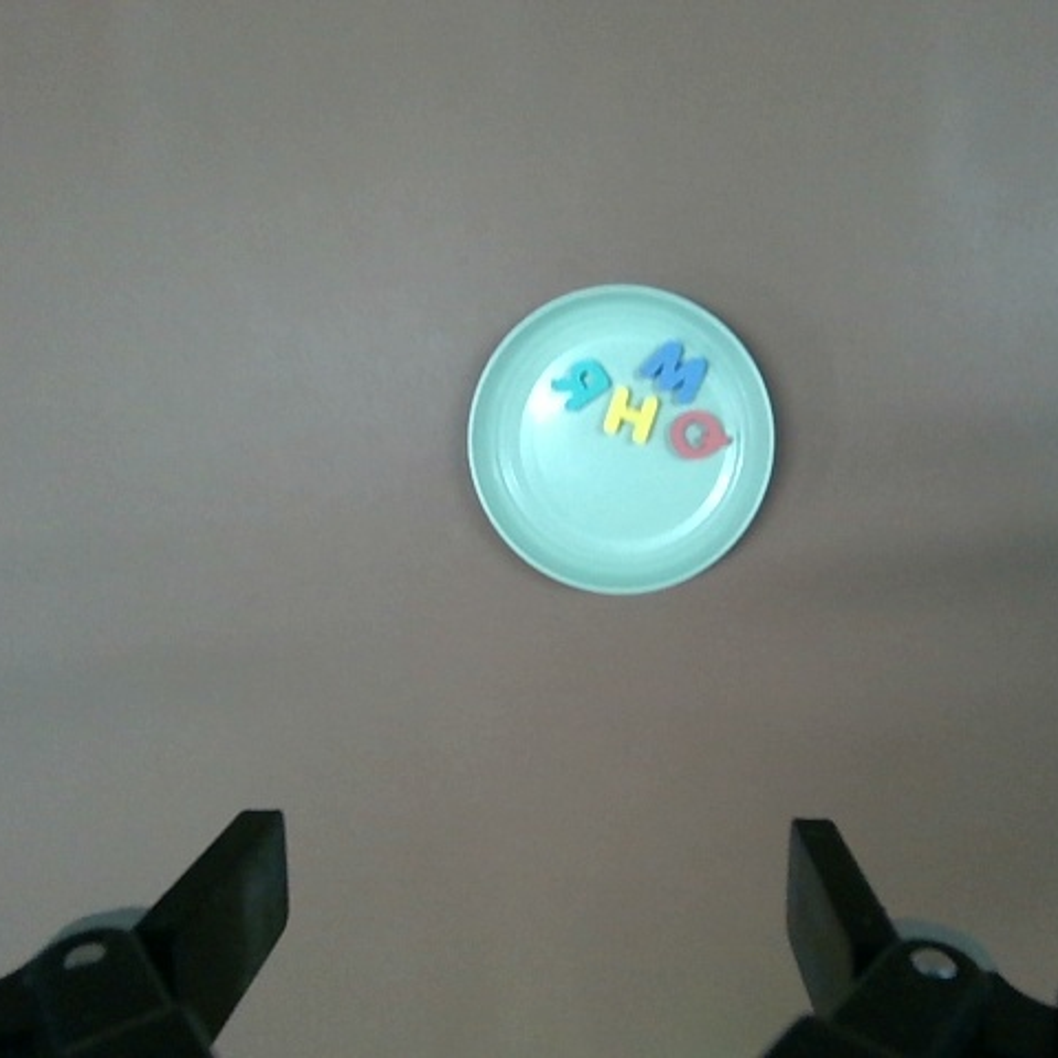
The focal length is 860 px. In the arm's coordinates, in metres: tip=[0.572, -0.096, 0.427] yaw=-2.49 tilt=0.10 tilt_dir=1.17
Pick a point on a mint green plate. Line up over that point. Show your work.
Mint green plate: at (622, 512)
Going straight down, the gripper lands at: (633, 543)
Gap right in the image ≈ -0.007 m
Gap up in the image ≈ 0.020 m
Image right, in the arm's axes = (cos(yaw), sin(yaw)) = (cos(-2.49), sin(-2.49)) = (-0.795, -0.606)
Image up, in the arm's axes = (-sin(yaw), cos(yaw)) = (0.606, -0.795)
Move = gap right * image right + gap up * image up = -0.007 * (-0.795, -0.606) + 0.020 * (0.606, -0.795) = (0.018, -0.012) m
Goal = tip + move = (0.572, -0.096) + (0.018, -0.012) = (0.590, -0.108) m
Length of the move = sqrt(0.018^2 + (-0.012)^2) = 0.022 m
Already lined up (within 0.02 m)? 0.022 >= 0.02, so no
